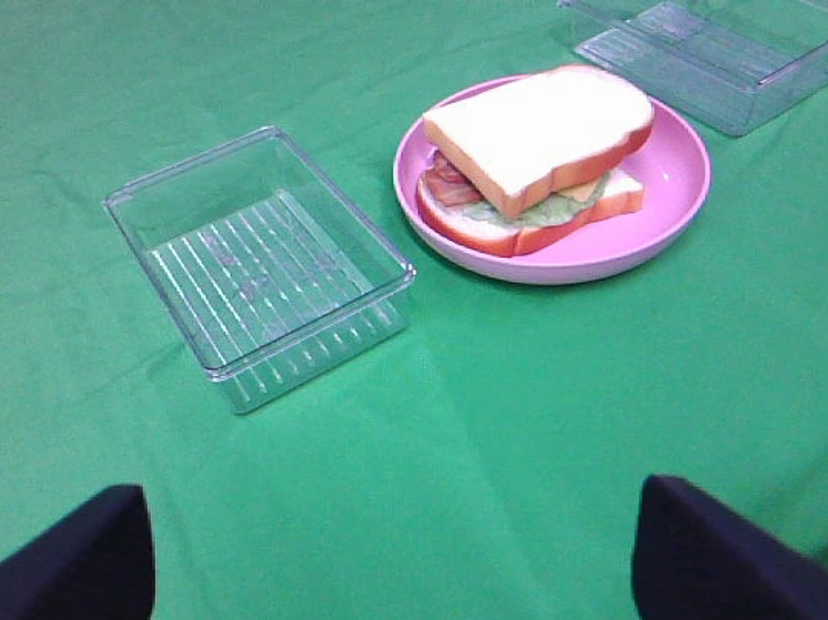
Question: Which object is smaller, the bread slice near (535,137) or the bacon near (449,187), in terms of real physical size?
Answer: The bacon

Question: Toward the plate near (672,164): must the bread slice shift left or right in the frame?
Answer: Right

Question: Toward the bacon: must the plate near (672,164) shift left or right in the frame?
Answer: Left

